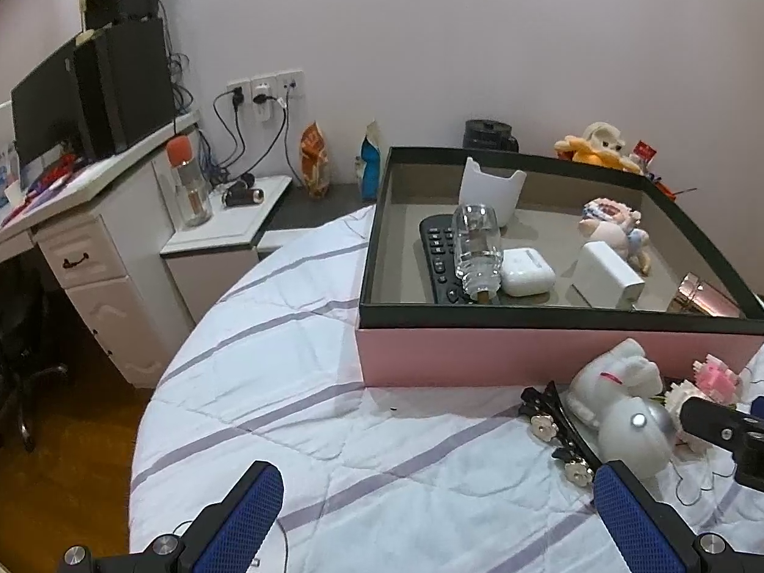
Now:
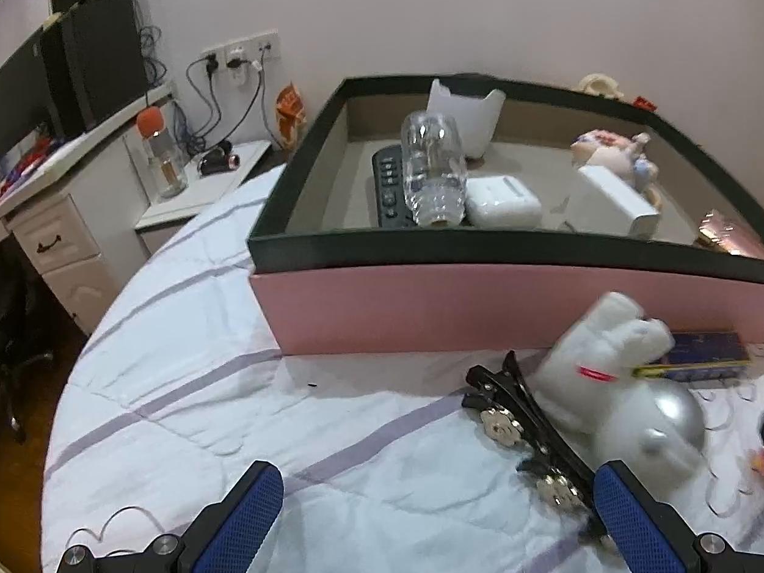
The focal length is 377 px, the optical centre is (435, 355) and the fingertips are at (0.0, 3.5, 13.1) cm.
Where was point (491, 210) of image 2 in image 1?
[517, 278]
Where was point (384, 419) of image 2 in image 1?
[450, 432]
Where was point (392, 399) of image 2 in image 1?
[454, 418]
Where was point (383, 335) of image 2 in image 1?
[445, 374]
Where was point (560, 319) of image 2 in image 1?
[571, 364]
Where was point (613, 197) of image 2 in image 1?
[610, 269]
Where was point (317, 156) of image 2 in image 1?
[381, 225]
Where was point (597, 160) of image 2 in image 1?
[599, 235]
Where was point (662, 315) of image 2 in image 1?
[650, 358]
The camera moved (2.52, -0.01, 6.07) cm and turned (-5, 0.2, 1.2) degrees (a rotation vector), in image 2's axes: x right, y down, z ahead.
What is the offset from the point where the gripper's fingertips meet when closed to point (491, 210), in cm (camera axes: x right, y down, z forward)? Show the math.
Same point in image 1: (517, 278)
Lens distortion: too large to triangulate
Estimated depth ≈ 18.3 cm
Right of the camera ≈ 2.9 cm
Down from the camera ≈ -7.5 cm
Offset = (right, down, depth) - fingertips = (2.9, -7.5, 18.3) - (0.0, 3.5, 13.1) = (2.9, -11.0, 5.2) cm
Between the fingers? no
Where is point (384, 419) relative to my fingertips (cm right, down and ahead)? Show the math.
Same point in image 1: (450, 432)
Lens distortion: small
Without the rotation = (450, 432) rotated by (5, -0.2, -1.2) degrees = (450, 398)
Shift in x = 450 - 384 = 66 px
Pixels from centre = 450 - 435 = 15 px
Depth = (focal length × move right - pixels from centre × move ahead) / shift = (377 × 2.52 - 15 × 6.07) / 66 = (950.04 - 91.05) / 66 = 858.99 / 66 = 13.0 cm
Right of the camera = (x - centre x) × depth / focal length = (384 - 435) × 13.0 / 377 = -1.8 cm
Down from the camera = (y - centre y) × depth / focal length = (419 - 355) × 13.0 / 377 = 2.2 cm
Offset = (right, down, depth) - fingertips = (-1.8, 2.2, 13.0) - (0.0, 3.5, 13.1) = (-1.8, -1.3, -0.1) cm
Between the fingers? maybe
